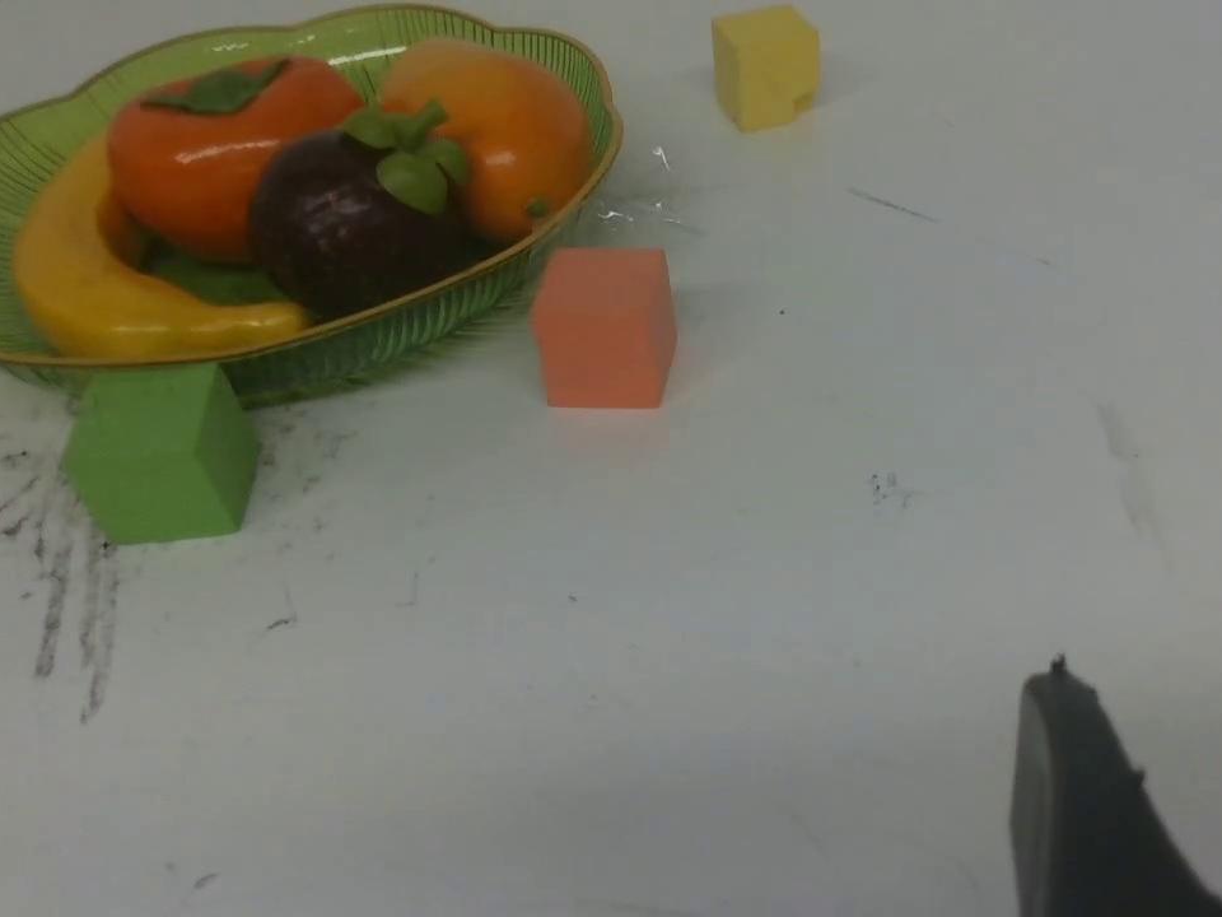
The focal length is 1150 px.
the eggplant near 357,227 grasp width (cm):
7
